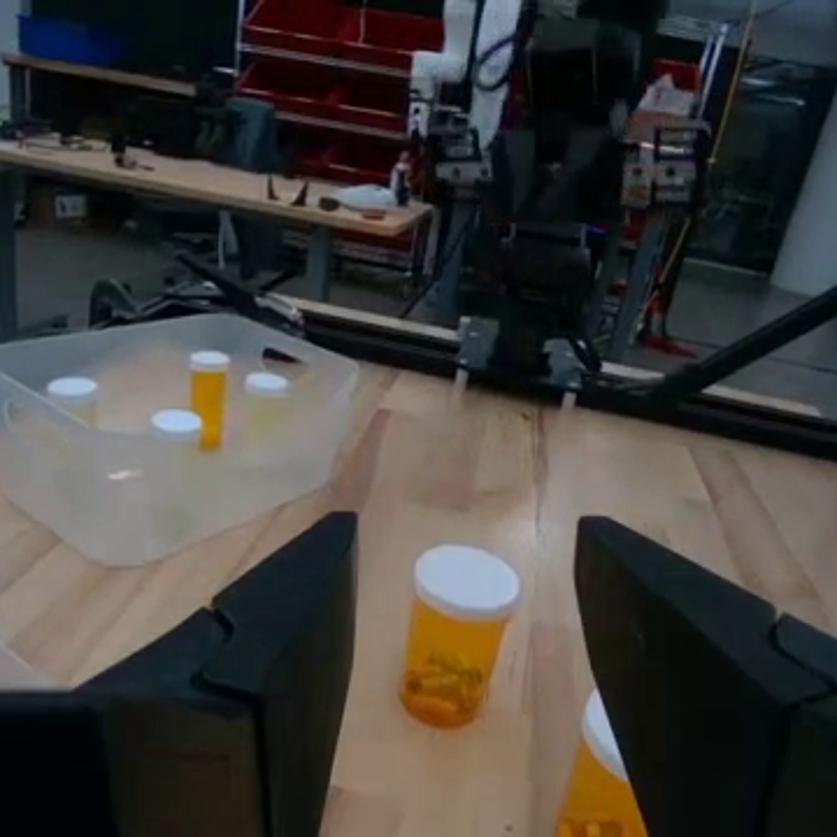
> How far away along the pointing direction is the round white cap @ <205, 361> from the gripper fingertips?
408 mm forward.
> Relative to the gripper, how far over to the left or right is the round white cap @ <205, 361>?
Around 153 mm to the left.
